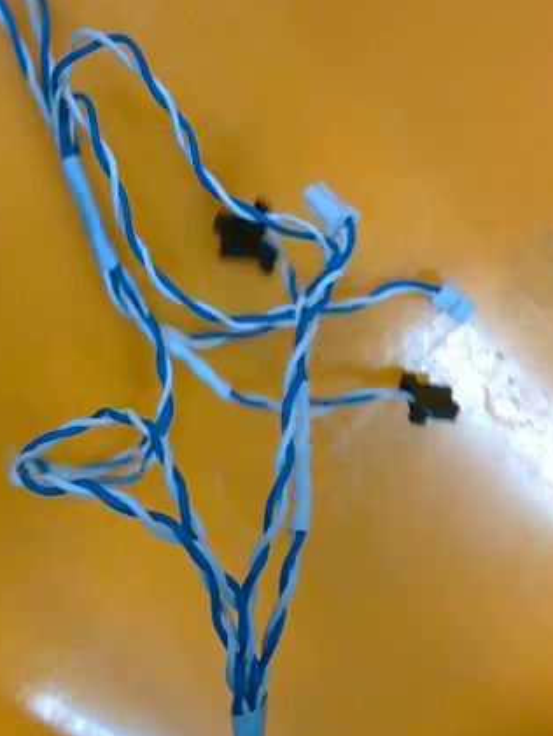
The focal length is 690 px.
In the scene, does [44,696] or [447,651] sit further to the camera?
[447,651]

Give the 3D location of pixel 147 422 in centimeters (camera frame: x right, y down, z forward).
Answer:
(-2.6, 1.1, 14.0)

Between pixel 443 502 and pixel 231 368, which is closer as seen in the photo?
pixel 231 368

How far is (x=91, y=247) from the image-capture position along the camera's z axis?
5.07 inches

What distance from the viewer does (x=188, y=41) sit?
0.123 meters

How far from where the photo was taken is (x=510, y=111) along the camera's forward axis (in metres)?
0.138

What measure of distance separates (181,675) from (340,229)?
0.358 feet

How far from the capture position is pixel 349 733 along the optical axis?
0.577 ft

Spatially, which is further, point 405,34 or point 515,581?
point 515,581

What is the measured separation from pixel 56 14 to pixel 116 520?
94 mm

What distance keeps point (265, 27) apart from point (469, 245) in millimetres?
57

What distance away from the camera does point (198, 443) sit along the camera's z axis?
0.471 feet

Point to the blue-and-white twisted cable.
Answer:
[163,411]

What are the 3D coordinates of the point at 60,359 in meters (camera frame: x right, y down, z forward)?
(-0.042, -0.002, 0.133)

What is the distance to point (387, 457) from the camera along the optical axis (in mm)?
154

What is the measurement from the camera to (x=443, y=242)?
0.143m

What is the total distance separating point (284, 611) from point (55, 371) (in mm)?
76

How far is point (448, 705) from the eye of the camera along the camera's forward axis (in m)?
0.180
